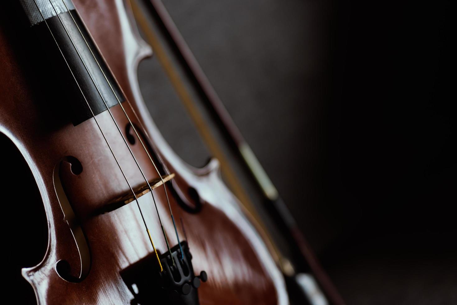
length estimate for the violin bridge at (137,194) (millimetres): 46
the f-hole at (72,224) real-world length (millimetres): 63
